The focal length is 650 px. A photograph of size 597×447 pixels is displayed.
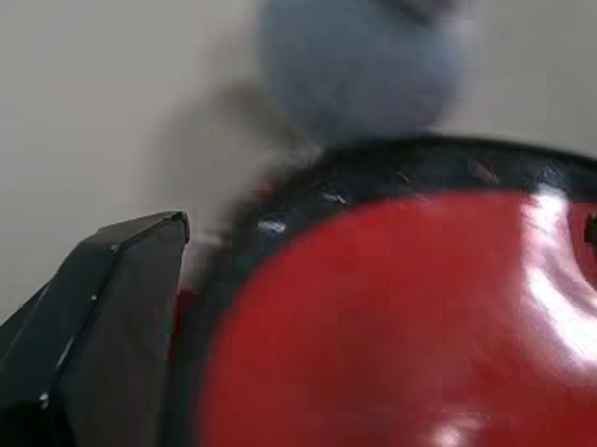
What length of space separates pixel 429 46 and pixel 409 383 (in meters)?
0.101

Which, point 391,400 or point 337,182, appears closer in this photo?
point 391,400

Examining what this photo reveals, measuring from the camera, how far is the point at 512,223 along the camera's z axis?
20.0 centimetres

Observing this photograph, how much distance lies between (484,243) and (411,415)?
0.204ft

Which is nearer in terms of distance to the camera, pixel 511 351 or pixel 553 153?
pixel 511 351

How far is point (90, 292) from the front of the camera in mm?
72

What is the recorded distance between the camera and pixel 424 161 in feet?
0.699

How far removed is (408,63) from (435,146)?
0.034 m

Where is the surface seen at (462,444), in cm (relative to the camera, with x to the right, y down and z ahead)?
(3.9, 5.3, 15.5)

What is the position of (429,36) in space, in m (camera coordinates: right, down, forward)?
(0.041, -0.058, 0.195)

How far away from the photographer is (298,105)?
8.43 inches

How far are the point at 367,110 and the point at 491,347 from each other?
0.083 m

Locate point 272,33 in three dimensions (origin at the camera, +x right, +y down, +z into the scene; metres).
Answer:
(-0.008, -0.062, 0.207)

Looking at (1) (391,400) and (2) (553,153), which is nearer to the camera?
(1) (391,400)

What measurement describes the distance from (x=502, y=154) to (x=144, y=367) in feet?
0.544

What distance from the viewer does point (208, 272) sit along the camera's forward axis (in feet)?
0.602

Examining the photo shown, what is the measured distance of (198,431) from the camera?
15.3 cm

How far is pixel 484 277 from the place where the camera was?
188 mm

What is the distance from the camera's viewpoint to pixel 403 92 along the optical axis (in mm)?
202

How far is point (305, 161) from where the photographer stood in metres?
0.234
